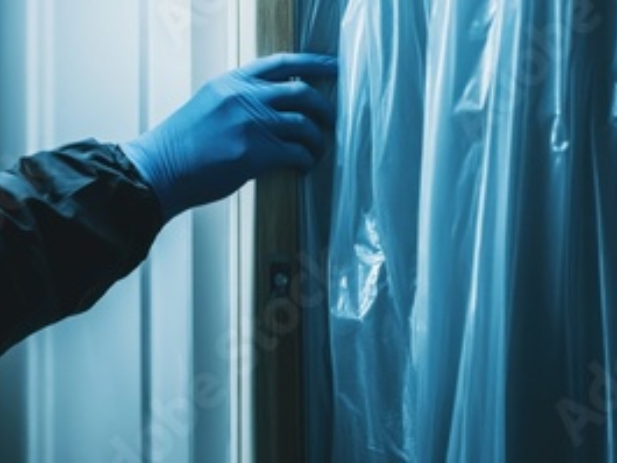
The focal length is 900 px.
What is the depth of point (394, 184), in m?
0.658
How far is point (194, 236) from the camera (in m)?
0.800
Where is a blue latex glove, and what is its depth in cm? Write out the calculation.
Pixel: (238, 131)
Endpoints: (147, 180), (336, 75)
Apparent span = √((336 − 147)² + (180 − 75)²) = 216 px
True span ≈ 17.0 cm
Distance = focal length × true span ÷ apparent span = 900 × 17.0 ÷ 216 = 70.8 cm
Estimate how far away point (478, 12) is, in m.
0.598
